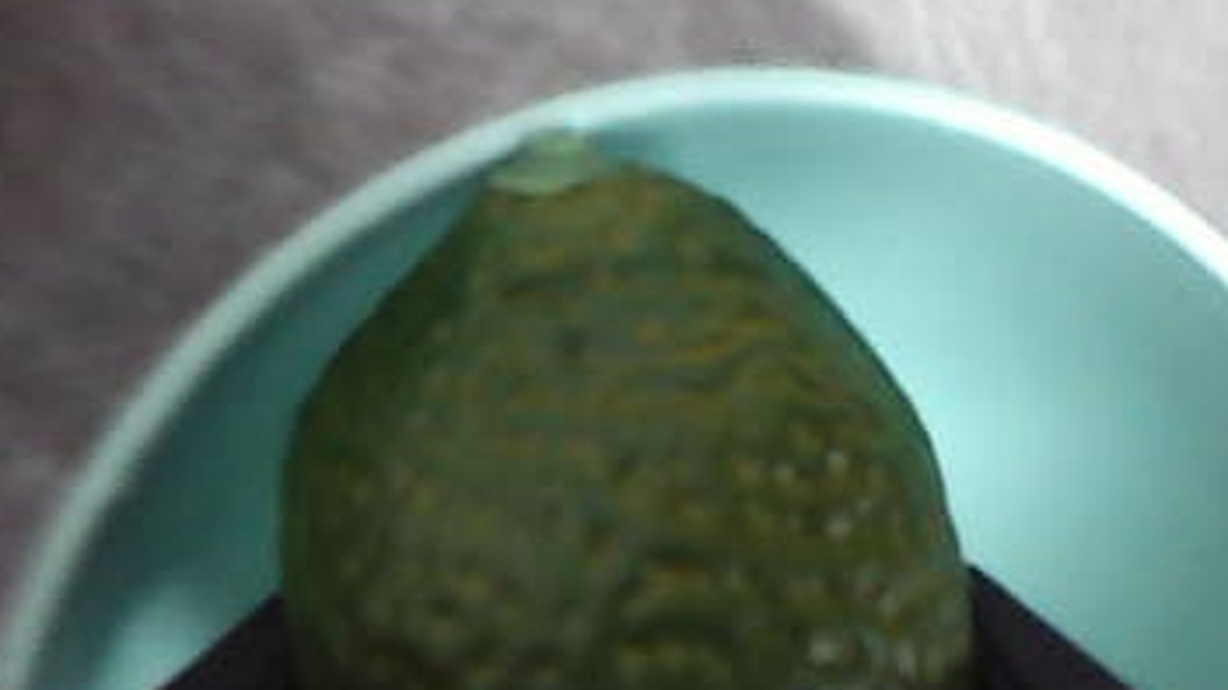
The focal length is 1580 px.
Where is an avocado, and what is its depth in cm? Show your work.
Pixel: (631, 586)
Edge pixels: (286, 618), (968, 597)
Size in pixels = sqrt((968 - 286)^2 + (618 - 597)^2) = 682 px
True size: about 4.7 cm
Distance from the camera = focal length * true size / size in pixels = 1580 * 4.7 / 682 = 10.9 cm
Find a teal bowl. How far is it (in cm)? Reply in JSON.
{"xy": [1166, 464], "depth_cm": 15.4}
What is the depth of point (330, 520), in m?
0.11
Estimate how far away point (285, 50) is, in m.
0.17
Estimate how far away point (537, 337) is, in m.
0.11
